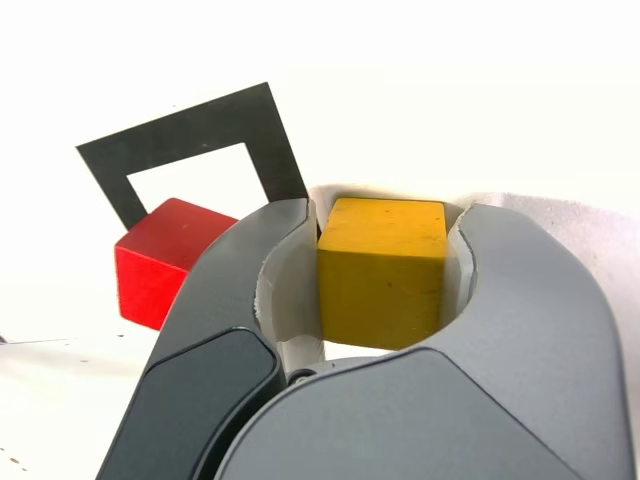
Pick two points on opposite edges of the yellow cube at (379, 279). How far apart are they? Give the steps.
Physical span ≈ 5.3 cm
Opposite edges: (377, 347), (383, 200)
Span in pixels = √((383 - 377)² + (347 - 200)²) = 147 px
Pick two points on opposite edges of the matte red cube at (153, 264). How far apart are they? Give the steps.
Physical span ≈ 5.3 cm
Opposite edges: (120, 311), (195, 206)
Span in pixels = √((195 - 120)² + (311 - 206)²) = 129 px
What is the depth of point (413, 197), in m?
0.15
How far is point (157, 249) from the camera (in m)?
0.14
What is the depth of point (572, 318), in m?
0.07
